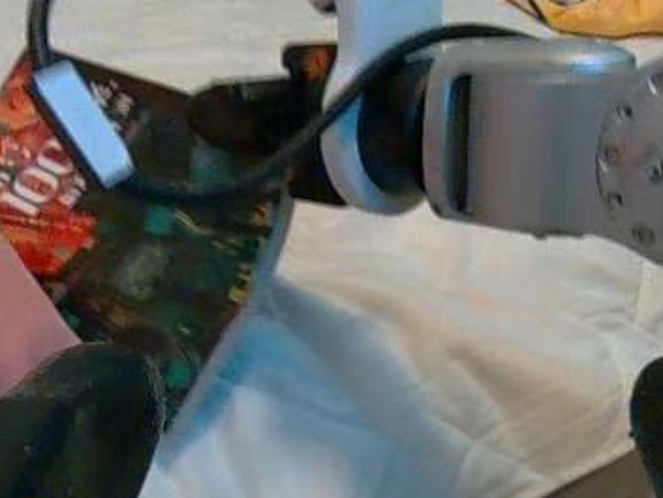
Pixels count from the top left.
- Check which of pixel column 333, row 286 and pixel column 203, row 27 is farther from the camera. Tell me briefly.
- Pixel column 203, row 27, I'd say.
- depth of pixel column 571, row 271
Answer in a sentence.
- Pixel column 571, row 271 sits about 426 millimeters away.
- the depth at pixel column 491, row 435? Answer in a sentence.
- That's 331 millimeters.
- In this image, which is closer: pixel column 498, row 260 or pixel column 643, row 23? Answer in a sentence.
- Pixel column 498, row 260 is nearer the lens.
- What distance separates pixel column 166, row 485 from the camera? Tell me briefly.
- Close to 286 millimeters.
- Measure how far pixel column 571, row 271 and pixel column 166, row 485 are from each other. Tell me briefly.
- Approximately 254 millimeters.
- How far are pixel column 498, row 260 and pixel column 491, row 435 from each other? Answer in a sentence.
- The distance is about 113 millimeters.
